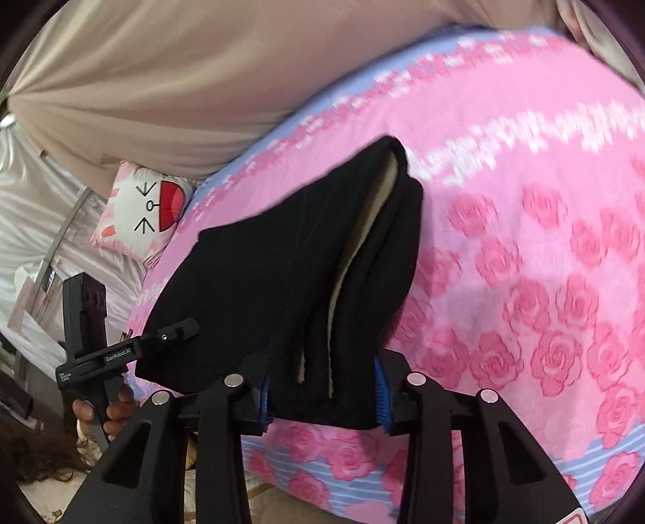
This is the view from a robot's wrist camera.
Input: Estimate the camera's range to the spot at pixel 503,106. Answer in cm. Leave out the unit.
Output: 17.3
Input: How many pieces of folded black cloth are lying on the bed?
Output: One
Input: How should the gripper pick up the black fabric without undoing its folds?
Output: Pinch all its folded layers together and lift it slowly, keeping it level.
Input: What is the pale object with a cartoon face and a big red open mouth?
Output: A cushion
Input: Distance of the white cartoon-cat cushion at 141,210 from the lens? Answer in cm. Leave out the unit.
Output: 71.7
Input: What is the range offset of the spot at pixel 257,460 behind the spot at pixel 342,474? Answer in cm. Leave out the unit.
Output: 3.8
